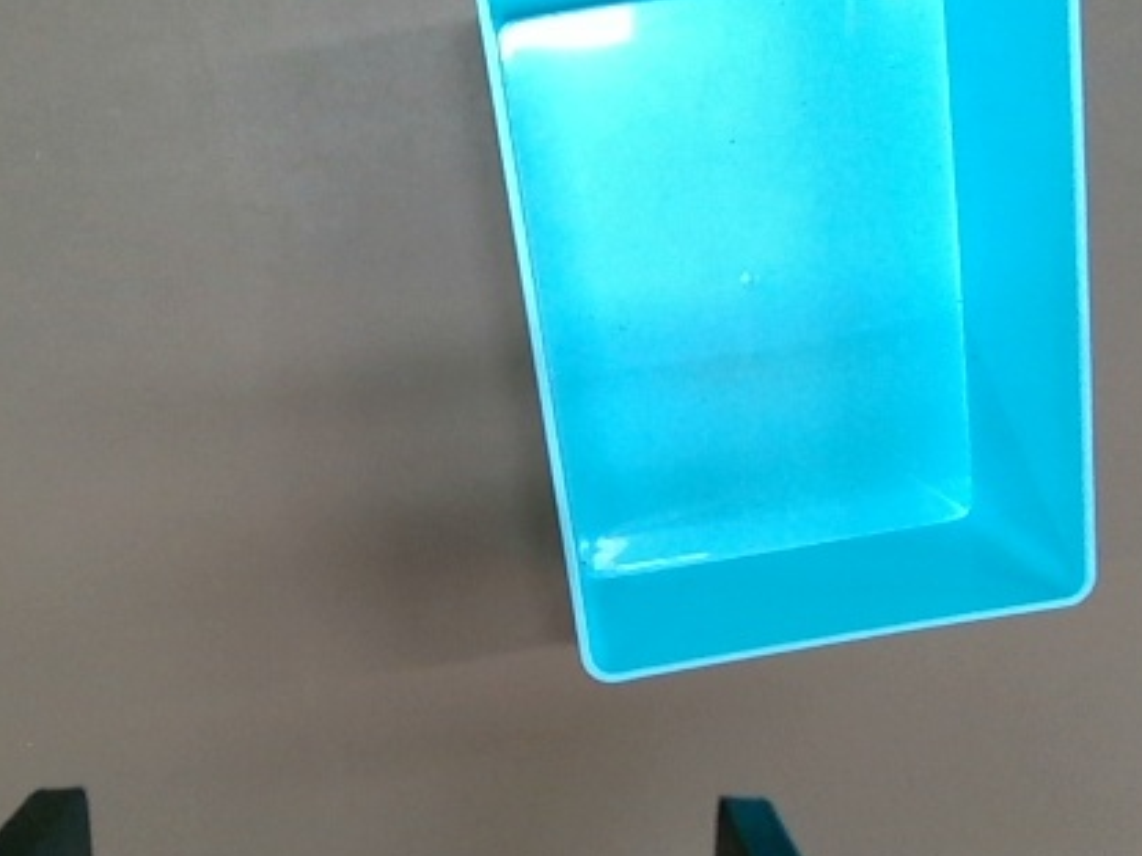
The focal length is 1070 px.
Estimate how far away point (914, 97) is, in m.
0.526
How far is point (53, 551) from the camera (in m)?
0.575
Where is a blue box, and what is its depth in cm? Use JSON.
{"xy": [791, 127], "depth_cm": 52.8}
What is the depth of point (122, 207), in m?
0.534
